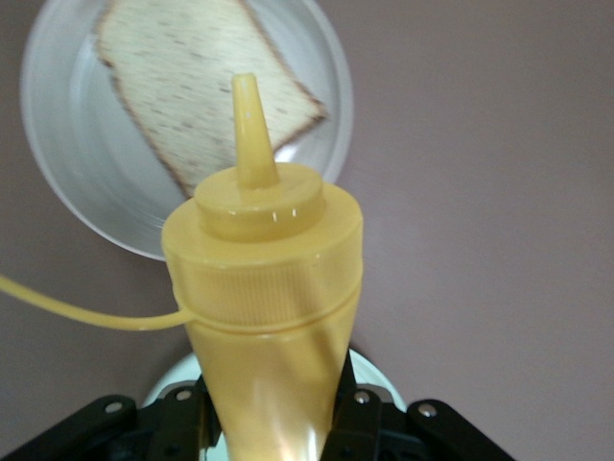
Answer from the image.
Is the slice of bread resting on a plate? Yes, it is
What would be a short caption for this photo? Gripper holding a squeeze bottle near bread
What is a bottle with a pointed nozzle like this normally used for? Squeezing out sauces or condiments
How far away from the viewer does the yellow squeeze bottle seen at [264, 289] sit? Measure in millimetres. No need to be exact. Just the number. 98
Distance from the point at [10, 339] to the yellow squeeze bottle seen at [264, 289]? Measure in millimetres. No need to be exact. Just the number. 267
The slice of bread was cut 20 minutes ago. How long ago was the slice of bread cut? 20 minutes ago
